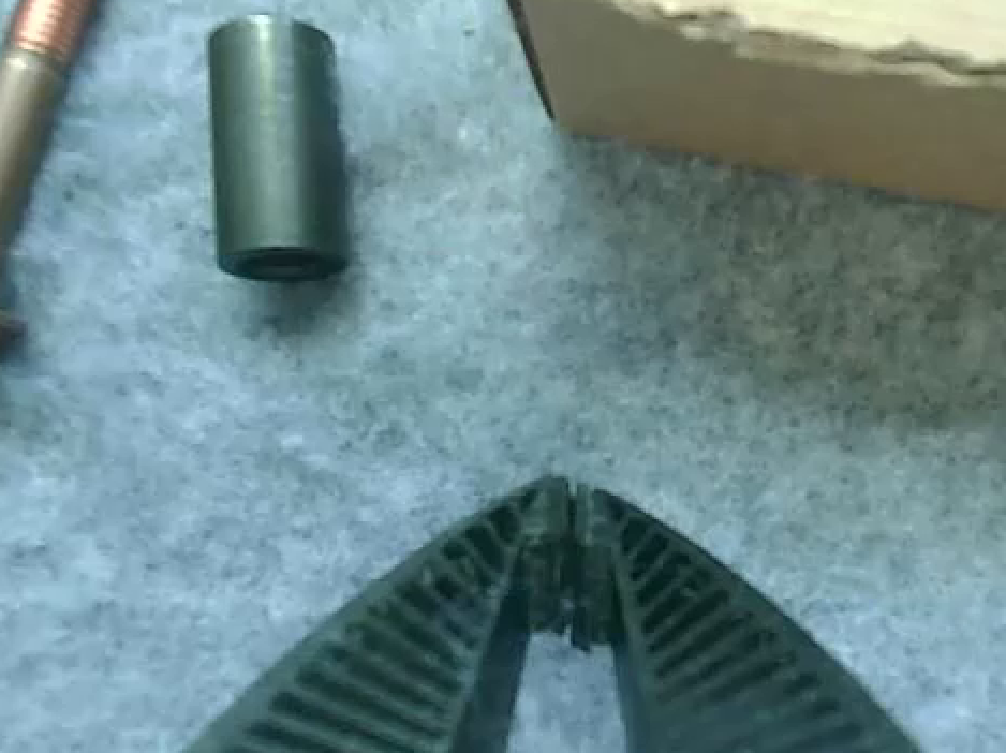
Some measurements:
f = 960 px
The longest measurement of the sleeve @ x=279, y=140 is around 4 centimeters.
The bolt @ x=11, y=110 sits 14 centimeters from the camera.
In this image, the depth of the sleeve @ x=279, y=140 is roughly 13 centimeters.
